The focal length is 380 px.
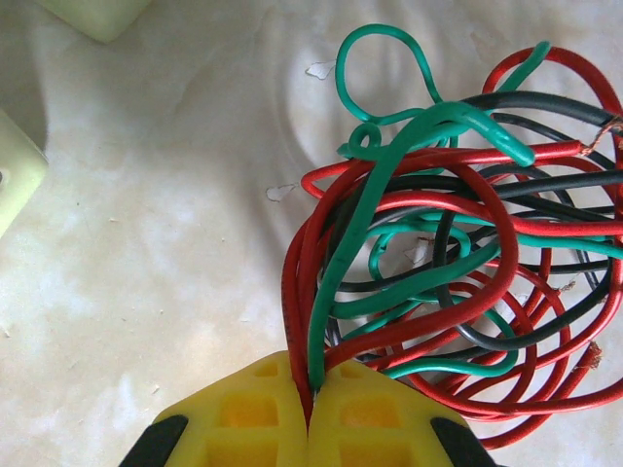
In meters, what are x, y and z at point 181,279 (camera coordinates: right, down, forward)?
(-0.039, 0.013, 0.120)

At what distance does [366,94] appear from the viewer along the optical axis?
147mm

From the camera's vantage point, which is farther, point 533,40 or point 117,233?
point 533,40

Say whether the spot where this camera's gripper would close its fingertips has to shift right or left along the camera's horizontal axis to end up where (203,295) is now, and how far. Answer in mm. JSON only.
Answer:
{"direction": "left", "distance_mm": 33}

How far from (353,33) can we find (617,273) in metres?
0.118

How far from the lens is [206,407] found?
6.7 cm

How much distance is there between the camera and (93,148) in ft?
0.395

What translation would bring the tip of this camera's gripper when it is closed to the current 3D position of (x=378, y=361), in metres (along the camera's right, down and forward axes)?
(0.021, 0.003, 0.020)

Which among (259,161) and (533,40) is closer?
(259,161)

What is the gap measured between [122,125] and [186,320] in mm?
66

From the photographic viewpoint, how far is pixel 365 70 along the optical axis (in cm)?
14.9

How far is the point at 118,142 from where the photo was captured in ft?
0.402

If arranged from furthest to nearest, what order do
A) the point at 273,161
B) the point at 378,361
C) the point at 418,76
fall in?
the point at 418,76 > the point at 273,161 > the point at 378,361

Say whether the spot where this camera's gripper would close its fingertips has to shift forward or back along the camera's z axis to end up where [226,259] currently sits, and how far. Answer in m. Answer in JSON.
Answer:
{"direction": "forward", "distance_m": 0.031}

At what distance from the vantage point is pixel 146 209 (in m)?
0.121

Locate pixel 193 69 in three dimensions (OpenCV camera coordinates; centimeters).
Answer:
(-3.9, -5.8, 13.3)

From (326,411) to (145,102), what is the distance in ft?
0.368

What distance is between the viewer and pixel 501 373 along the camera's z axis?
11.8 centimetres

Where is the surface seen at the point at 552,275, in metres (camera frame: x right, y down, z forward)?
(0.098, 0.016, 0.151)

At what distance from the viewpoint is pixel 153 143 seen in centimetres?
12.5

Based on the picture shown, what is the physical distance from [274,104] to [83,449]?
123 mm

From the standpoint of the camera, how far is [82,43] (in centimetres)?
12.5

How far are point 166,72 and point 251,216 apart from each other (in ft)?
0.189

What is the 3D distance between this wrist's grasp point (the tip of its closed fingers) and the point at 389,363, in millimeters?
31

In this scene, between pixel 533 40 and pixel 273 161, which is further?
pixel 533 40

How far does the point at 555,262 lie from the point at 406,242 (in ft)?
0.211

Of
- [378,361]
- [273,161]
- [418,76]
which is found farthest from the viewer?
[418,76]
